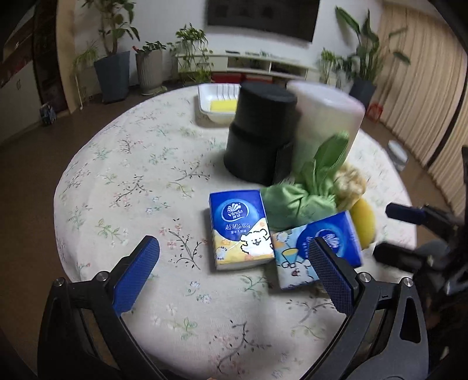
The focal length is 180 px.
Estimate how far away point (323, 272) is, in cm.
8.3
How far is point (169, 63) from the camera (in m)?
1.528
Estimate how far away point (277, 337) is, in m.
0.113
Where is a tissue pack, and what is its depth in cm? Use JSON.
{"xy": [241, 234], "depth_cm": 15.4}
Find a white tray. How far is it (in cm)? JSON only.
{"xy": [208, 91], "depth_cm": 42.0}
